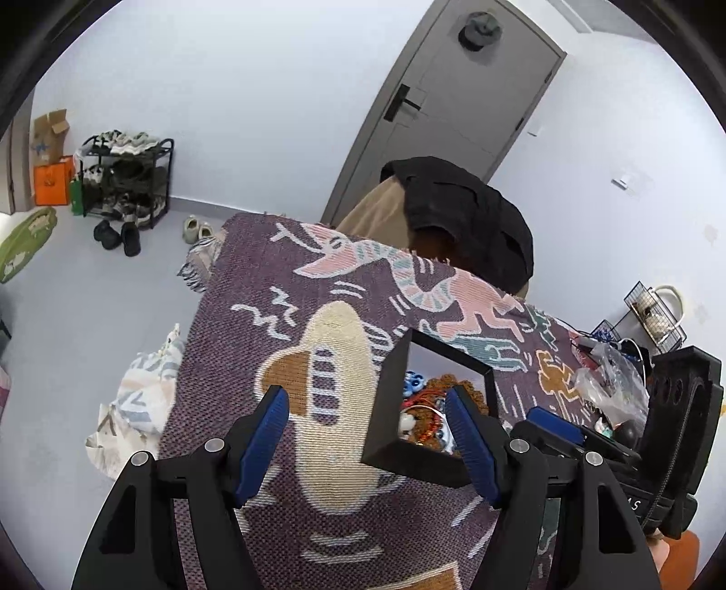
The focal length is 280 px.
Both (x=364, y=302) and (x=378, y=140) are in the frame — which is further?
(x=378, y=140)

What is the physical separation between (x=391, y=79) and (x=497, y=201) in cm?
101.5

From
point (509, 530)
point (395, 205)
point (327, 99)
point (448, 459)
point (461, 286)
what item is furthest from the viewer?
point (327, 99)

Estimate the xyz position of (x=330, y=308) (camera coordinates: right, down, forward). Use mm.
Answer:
(-39, -7, 311)

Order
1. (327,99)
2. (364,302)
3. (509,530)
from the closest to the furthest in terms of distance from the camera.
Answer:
(509,530) < (364,302) < (327,99)

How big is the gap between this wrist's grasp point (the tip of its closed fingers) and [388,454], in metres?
0.086

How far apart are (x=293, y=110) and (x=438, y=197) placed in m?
1.117

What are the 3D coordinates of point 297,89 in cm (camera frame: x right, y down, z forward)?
(-34.5, -114.6, 104.3)

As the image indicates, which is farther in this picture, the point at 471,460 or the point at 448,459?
the point at 448,459

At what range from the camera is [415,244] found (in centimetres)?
60.7

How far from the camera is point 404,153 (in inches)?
54.77

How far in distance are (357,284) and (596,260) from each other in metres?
1.100

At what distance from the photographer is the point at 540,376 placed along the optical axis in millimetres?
407

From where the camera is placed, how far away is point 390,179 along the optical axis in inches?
23.79

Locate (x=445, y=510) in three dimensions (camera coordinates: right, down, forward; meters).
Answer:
(0.070, 0.172, 0.196)

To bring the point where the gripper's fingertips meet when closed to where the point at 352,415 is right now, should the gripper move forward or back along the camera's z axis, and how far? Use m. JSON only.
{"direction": "forward", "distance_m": 0.101}

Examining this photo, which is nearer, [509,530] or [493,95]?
[509,530]

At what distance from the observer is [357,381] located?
0.259 meters

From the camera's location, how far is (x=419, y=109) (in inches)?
47.06

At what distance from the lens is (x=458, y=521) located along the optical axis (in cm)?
19.0

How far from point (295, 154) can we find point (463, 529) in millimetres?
1637

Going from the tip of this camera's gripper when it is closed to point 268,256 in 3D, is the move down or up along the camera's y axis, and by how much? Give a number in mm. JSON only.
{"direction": "up", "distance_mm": 106}

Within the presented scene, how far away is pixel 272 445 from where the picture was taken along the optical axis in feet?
0.290

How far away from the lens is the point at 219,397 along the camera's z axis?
7.23 inches

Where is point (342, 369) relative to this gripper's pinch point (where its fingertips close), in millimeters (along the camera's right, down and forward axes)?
(-21, 16, 131)

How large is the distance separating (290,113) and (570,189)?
145.7 cm

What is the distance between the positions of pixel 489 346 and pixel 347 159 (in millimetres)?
1377
